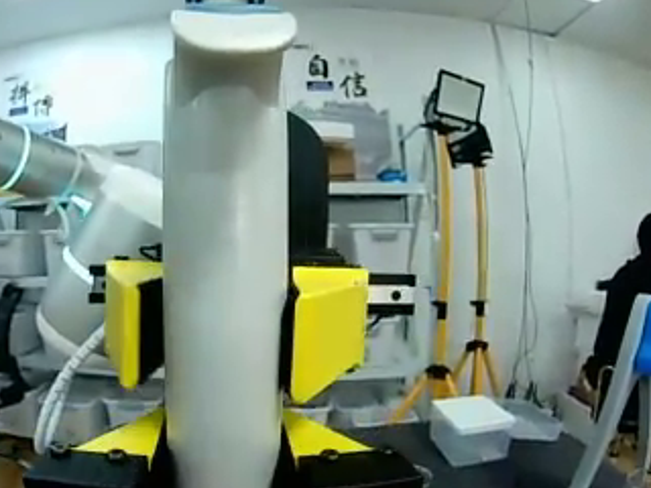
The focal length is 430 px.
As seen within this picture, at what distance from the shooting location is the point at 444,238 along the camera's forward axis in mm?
1823

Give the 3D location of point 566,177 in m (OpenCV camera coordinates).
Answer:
(1.713, -0.455, 2.640)

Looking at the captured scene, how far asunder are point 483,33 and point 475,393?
228.6 cm

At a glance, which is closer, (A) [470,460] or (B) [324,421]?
(A) [470,460]

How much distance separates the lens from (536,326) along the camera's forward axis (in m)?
2.550

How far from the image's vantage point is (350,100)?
2467 millimetres

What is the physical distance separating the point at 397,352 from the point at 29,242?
194.7 cm

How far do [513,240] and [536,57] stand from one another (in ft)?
4.486

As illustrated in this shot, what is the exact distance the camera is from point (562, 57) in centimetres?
270.0

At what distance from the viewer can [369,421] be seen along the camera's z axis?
200.9 centimetres

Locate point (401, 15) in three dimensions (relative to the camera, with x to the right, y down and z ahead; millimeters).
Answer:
(576, -1493, 2540)

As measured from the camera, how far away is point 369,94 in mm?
2483

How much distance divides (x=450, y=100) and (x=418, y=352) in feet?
4.117

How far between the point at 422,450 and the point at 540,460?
7.85 inches

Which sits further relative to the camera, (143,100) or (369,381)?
(143,100)

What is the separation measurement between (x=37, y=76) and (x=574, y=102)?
380.1 centimetres

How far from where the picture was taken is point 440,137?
1864 millimetres

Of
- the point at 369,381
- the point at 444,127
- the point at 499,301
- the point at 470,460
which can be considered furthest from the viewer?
the point at 499,301

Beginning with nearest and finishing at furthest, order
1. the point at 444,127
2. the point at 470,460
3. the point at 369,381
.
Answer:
the point at 470,460 → the point at 444,127 → the point at 369,381

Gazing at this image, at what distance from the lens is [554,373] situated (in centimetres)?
256.6

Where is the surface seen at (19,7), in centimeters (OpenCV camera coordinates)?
(-178.0, -152.8, 185.1)

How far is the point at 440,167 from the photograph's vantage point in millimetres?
1852

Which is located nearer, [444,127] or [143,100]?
[444,127]
